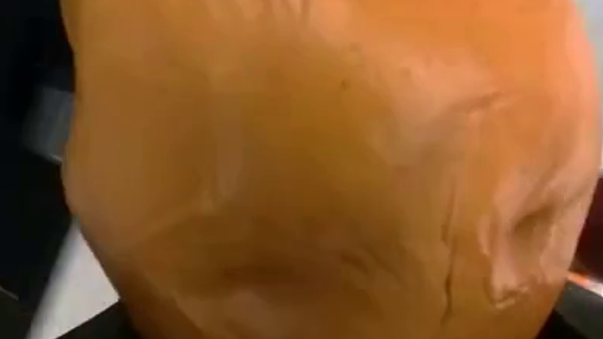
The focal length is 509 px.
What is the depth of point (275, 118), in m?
0.060
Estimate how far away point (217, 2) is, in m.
0.060
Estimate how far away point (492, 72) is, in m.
0.062
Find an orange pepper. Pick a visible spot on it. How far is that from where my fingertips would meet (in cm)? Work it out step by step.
Where the fingertips would meet: at (344, 260), depth ~ 10.9 cm
Orange pepper: at (329, 158), depth ~ 6.0 cm
Forward = object depth - fingertip depth = 6.0 - 10.9 = -4.9 cm
Right of the fingertips ~ -0.7 cm
Down from the fingertips ~ -2.0 cm
Total distance = sqrt(forward**2 + right**2 + down**2) = sqrt((-4.9)**2 + (-0.7)**2 + (-2.0)**2) = 5.3 cm
